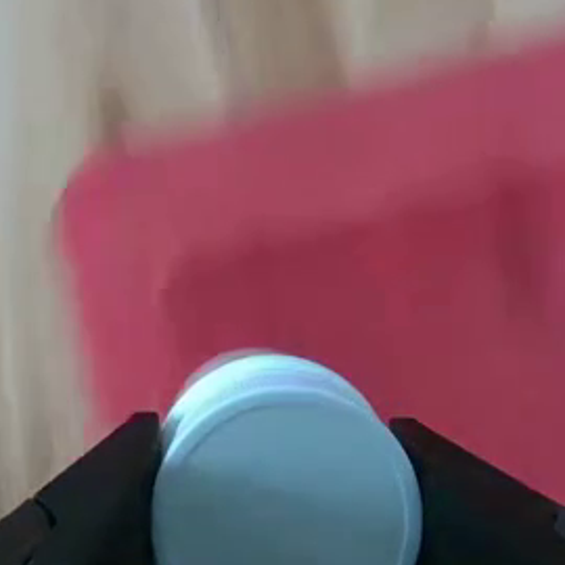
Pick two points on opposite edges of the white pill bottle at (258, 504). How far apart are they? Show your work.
True size ≈ 3.3 cm
Edge pixels: (153, 504), (421, 504)
Size in the image = 421 - 153 = 268 px
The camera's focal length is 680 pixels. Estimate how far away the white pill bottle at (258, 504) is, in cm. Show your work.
Depth = focal length * true size / size in the image = 680 * 3.3 / 268 = 8.4 cm
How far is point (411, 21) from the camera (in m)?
0.223
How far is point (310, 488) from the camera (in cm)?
8.3
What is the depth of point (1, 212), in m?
0.227
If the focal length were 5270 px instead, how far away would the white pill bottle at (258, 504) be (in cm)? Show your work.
Depth = focal length * true size / size in the image = 5270 * 3.3 / 268 = 64.9 cm
